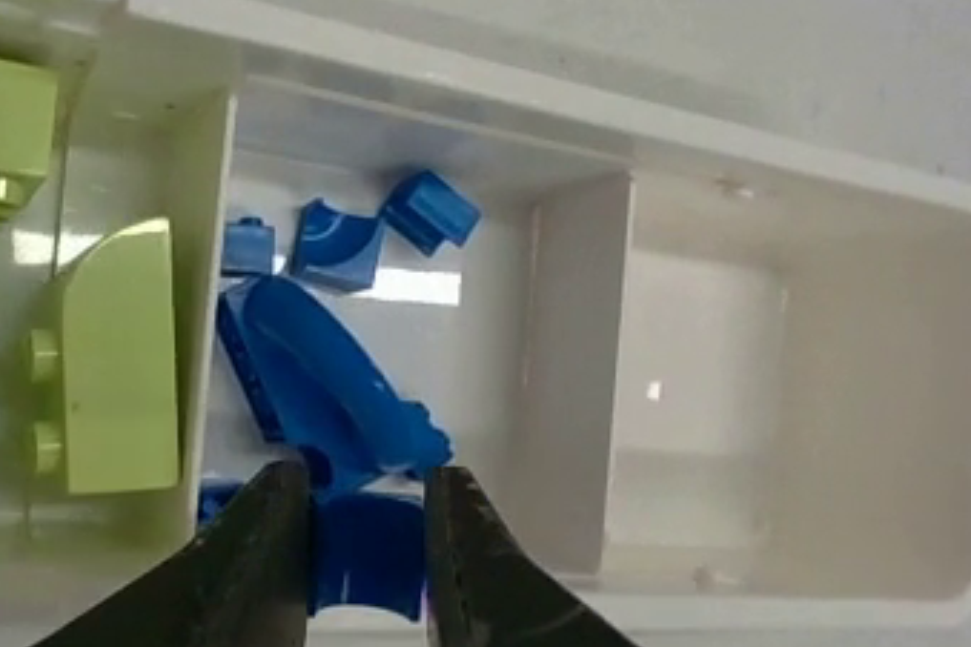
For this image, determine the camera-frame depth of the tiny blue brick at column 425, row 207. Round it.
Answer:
24 centimetres
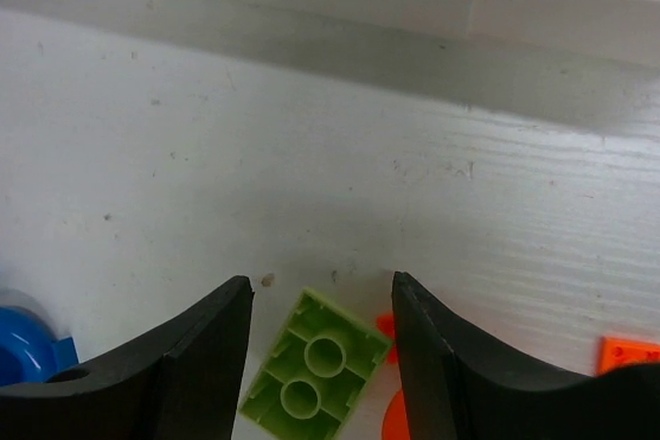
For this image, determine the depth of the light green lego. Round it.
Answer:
14 centimetres
